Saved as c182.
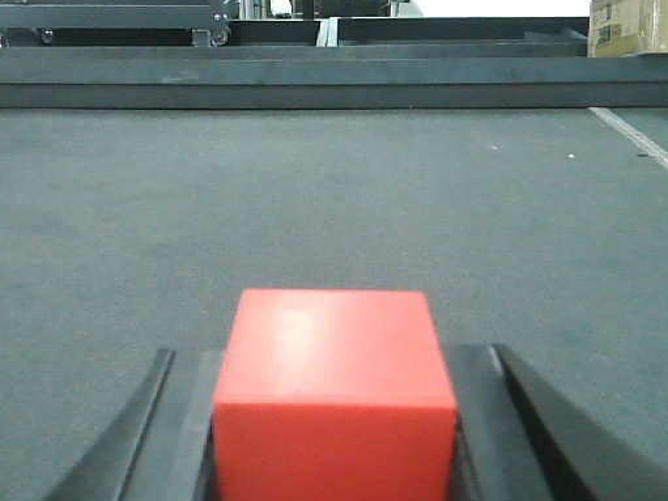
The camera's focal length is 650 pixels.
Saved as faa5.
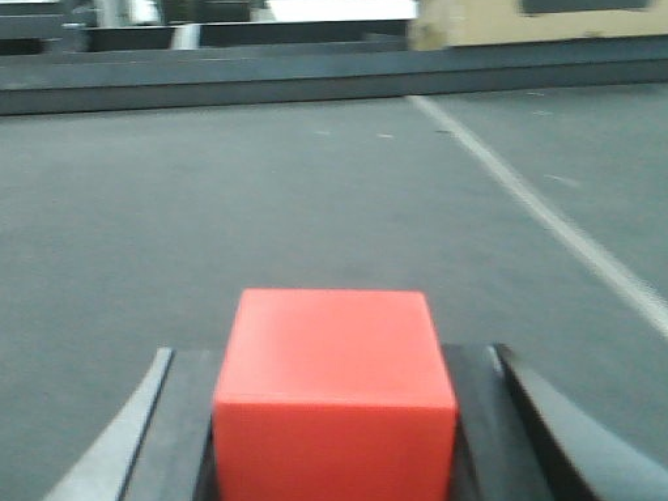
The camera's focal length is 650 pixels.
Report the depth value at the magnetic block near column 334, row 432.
Approximately 92 mm.
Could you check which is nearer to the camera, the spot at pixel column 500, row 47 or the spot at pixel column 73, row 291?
The spot at pixel column 73, row 291 is closest.
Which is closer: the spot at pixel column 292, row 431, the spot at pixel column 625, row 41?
It looks like the spot at pixel column 292, row 431 is nearer.
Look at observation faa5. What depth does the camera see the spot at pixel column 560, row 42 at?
The camera is 1116 mm from the spot at pixel column 560, row 42.
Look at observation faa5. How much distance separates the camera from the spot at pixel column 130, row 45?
That's 1787 mm.
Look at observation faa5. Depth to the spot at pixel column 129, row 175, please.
814 mm from the camera.
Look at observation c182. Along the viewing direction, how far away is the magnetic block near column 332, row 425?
I'd say 87 mm.
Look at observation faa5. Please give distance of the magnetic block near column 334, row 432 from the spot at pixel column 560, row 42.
Around 1163 mm.
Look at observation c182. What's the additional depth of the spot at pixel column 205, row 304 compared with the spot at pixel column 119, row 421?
By about 443 mm.
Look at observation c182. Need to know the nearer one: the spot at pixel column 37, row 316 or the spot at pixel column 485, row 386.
the spot at pixel column 485, row 386
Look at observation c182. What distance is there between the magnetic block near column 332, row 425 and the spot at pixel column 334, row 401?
Just about 4 mm.
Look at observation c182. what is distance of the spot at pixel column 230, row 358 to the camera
Estimated at 95 mm.
